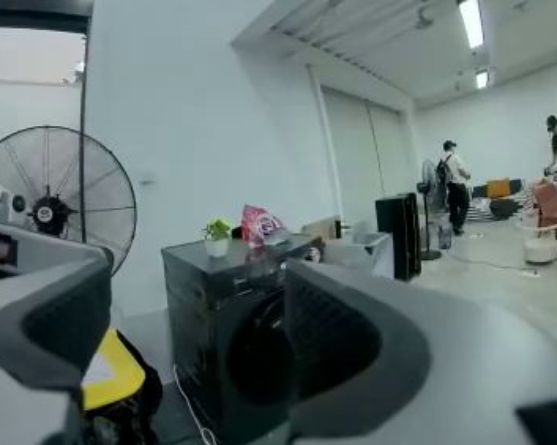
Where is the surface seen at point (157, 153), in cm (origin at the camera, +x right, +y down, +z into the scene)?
(-72.6, -39.6, 127.5)

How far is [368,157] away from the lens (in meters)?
3.658

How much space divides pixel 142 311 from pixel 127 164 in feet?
2.948

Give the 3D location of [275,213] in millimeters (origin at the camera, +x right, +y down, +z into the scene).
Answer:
(-24, -69, 2020)

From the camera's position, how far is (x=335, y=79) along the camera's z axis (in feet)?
9.549

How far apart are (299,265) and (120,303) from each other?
1.493 m

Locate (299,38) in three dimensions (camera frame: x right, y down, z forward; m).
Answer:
(0.361, -1.912, 2.152)

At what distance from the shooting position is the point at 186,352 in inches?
38.94

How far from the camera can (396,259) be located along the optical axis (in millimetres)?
2973

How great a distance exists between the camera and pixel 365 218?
11.488ft

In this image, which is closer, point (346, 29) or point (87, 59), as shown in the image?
point (87, 59)

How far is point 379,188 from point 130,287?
12.107 feet

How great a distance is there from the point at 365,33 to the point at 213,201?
253.6cm

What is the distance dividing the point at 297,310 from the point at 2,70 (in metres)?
2.068

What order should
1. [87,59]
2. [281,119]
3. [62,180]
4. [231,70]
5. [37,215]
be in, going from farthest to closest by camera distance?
[281,119], [231,70], [87,59], [62,180], [37,215]

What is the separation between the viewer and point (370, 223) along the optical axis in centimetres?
361.7

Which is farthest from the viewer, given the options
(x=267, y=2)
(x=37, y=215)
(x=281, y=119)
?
(x=281, y=119)

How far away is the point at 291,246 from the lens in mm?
1038

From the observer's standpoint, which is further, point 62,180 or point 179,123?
point 179,123

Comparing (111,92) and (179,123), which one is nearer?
(111,92)

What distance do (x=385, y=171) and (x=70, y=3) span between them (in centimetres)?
472.1

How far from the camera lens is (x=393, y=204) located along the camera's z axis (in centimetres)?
295.8

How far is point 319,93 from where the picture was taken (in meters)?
2.504
